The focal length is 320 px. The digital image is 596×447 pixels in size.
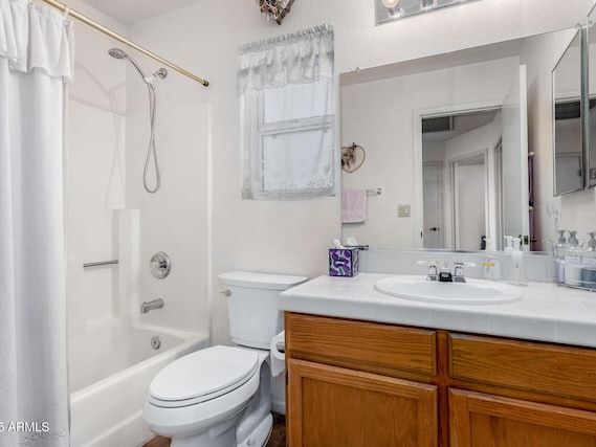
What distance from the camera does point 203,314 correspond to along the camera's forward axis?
2064 millimetres

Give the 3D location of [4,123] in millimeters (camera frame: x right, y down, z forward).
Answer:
(-1015, -349, 1159)

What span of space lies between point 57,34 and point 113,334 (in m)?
1.73

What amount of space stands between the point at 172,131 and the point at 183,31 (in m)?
0.66

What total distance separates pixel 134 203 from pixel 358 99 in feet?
5.56

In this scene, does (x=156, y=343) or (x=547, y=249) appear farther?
(x=156, y=343)

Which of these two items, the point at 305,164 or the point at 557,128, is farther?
the point at 305,164

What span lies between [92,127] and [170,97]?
54 centimetres

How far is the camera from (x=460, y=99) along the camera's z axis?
4.78 ft

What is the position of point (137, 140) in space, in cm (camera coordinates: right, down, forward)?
(-113, -59, 233)

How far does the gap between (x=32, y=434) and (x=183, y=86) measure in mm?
1931

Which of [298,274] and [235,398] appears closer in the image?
[235,398]

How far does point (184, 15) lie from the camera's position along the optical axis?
2150 mm

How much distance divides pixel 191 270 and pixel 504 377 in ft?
5.77

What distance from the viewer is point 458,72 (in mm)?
1456

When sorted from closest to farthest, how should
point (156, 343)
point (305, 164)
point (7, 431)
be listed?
point (7, 431), point (305, 164), point (156, 343)

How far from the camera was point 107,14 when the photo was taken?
7.37ft

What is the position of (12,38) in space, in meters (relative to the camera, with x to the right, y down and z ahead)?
(-0.99, -0.65, 1.16)

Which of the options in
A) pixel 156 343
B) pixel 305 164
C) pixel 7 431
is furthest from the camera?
pixel 156 343

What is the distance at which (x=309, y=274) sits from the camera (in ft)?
5.80

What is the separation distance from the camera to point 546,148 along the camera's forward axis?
130cm

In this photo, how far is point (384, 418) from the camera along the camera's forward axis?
1.03m

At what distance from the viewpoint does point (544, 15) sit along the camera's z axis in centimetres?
130
